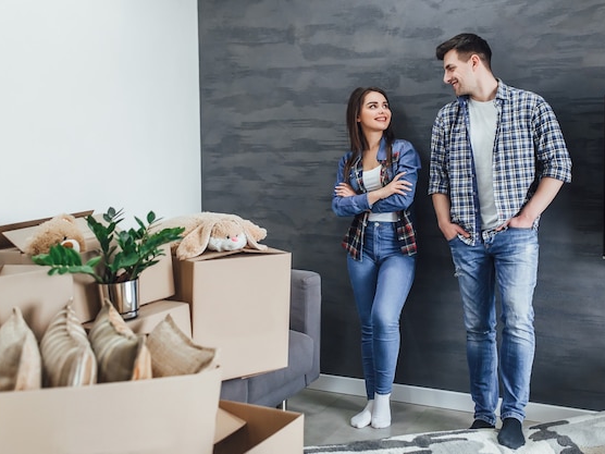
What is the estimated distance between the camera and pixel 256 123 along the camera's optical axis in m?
3.67

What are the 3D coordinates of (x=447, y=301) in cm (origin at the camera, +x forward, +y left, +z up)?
(325, -72, -37)

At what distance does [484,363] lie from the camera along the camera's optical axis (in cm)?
288

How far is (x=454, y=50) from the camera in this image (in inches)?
110

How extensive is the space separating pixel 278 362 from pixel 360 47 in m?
1.79

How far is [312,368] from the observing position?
292 cm

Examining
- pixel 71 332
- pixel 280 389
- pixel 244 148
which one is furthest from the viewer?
pixel 244 148

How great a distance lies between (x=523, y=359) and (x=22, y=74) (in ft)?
7.64

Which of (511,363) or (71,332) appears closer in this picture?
(71,332)

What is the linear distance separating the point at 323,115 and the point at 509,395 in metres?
1.67

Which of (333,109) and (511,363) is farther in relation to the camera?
(333,109)

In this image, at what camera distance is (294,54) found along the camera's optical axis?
353cm

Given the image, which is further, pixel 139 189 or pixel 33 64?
pixel 139 189

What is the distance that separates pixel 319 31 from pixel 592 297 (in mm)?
1887

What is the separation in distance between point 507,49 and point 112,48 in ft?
6.02

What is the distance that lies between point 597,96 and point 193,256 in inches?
76.0

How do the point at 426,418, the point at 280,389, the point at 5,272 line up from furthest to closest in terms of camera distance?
the point at 426,418, the point at 280,389, the point at 5,272

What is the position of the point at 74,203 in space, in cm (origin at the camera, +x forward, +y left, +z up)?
(291, 100, 11)

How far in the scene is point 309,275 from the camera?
9.44 ft

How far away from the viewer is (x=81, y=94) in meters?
2.93

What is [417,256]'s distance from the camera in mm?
3295

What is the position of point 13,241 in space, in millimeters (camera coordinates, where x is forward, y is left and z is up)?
(2155, 939, -46)

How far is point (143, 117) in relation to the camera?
10.9 feet
